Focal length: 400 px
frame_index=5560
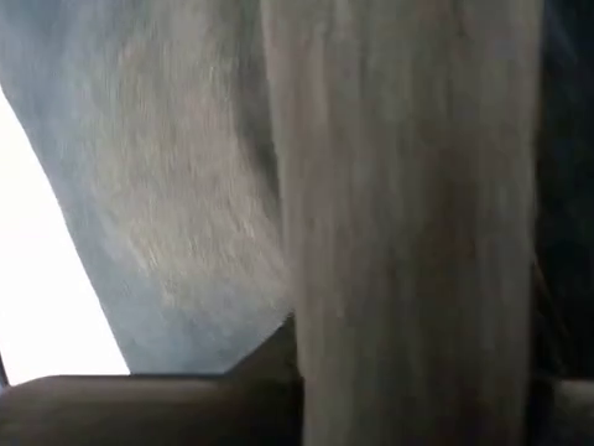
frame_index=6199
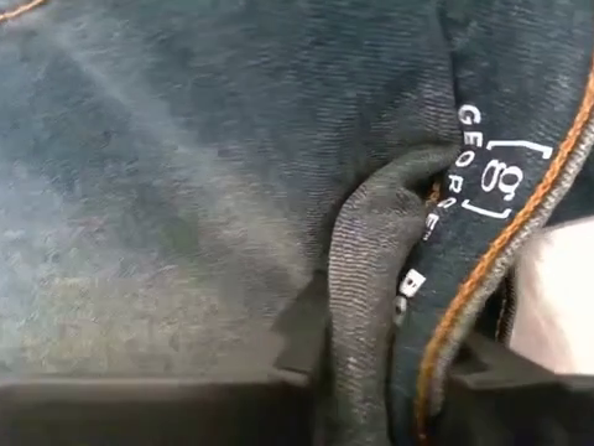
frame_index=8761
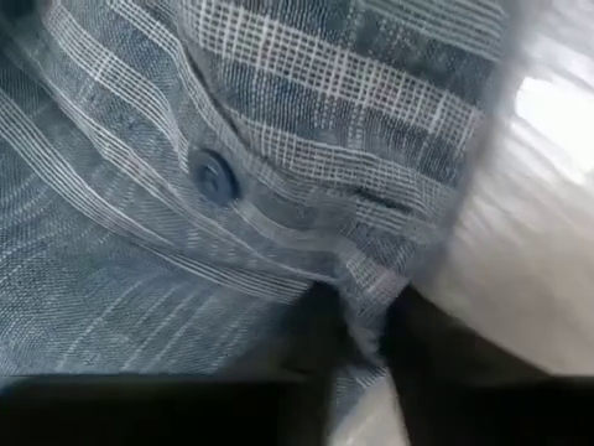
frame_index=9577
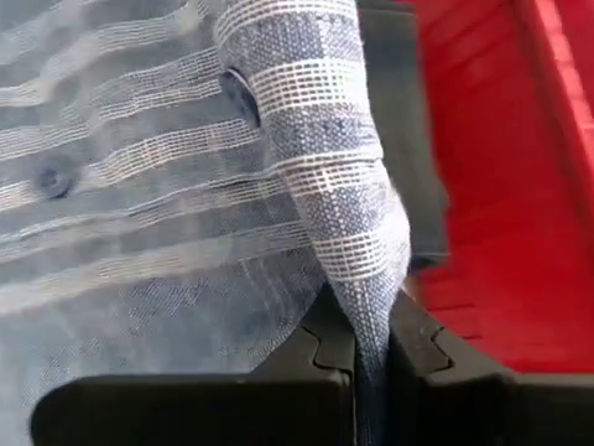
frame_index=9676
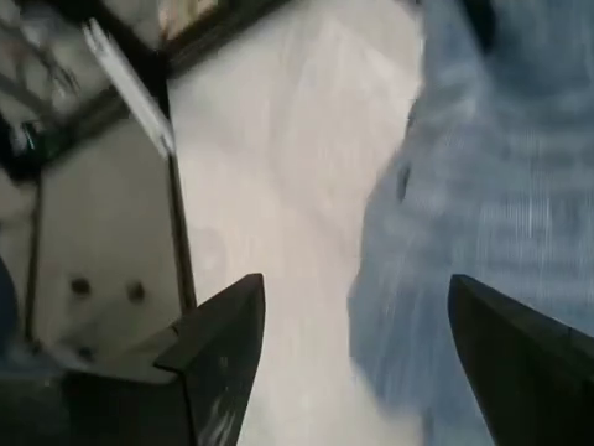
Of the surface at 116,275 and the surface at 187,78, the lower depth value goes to the surface at 187,78.
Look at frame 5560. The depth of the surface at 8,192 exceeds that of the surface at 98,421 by 281 millimetres.
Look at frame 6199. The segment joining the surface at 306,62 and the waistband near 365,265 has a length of 63 millimetres.
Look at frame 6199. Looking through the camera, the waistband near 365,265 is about 92 millimetres away.
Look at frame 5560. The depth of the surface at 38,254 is 306 millimetres.
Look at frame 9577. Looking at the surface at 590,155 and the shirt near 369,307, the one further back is the surface at 590,155.
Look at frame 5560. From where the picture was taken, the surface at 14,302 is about 337 millimetres away.
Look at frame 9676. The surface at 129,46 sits 478 millimetres from the camera.
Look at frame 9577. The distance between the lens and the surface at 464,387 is 49 millimetres.
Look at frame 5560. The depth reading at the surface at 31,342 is 331 millimetres.
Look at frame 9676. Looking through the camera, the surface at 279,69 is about 439 millimetres away.
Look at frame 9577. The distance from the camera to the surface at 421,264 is 347 millimetres.
